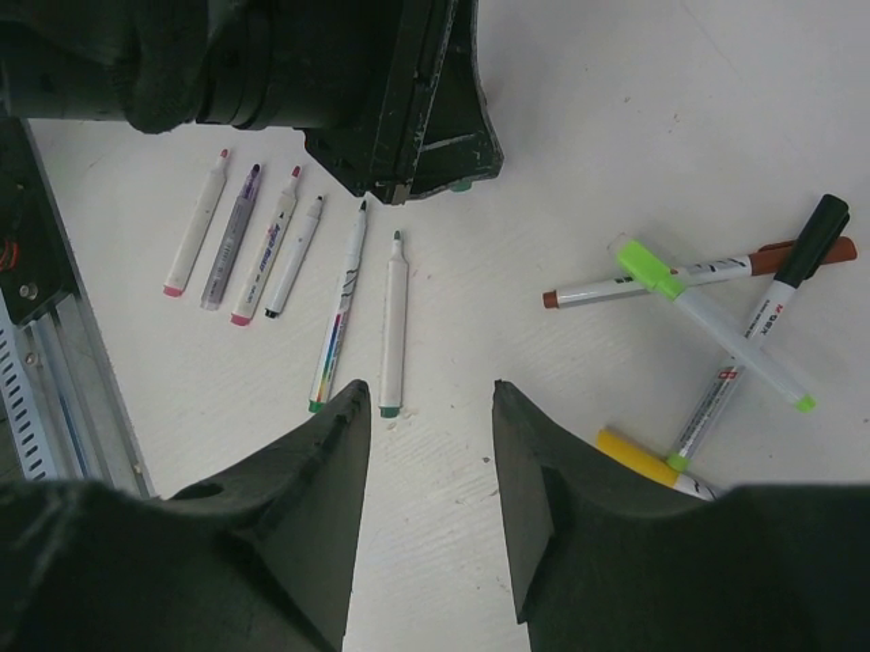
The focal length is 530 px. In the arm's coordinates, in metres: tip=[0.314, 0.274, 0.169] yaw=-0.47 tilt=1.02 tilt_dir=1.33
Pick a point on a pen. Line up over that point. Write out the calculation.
Pen: at (829, 220)
Where the gripper would land: (529, 388)
Error right in the image ≈ 0.137 m
Error up in the image ≈ 0.073 m
Image right, in the arm's axes = (cos(yaw), sin(yaw)) = (cos(-0.47), sin(-0.47)) = (0.892, -0.453)
Image up, in the arm's axes = (-sin(yaw), cos(yaw)) = (0.453, 0.892)
Move = error right * image right + error up * image up = 0.137 * (0.892, -0.453) + 0.073 * (0.453, 0.892) = (0.155, 0.003) m
New position = tip + move = (0.314, 0.274) + (0.155, 0.003) = (0.469, 0.277) m
Distance to move = sqrt(0.155^2 + 0.003^2) = 0.155 m
Lined up already (within 0.02 m)? 0.155 >= 0.02, so no
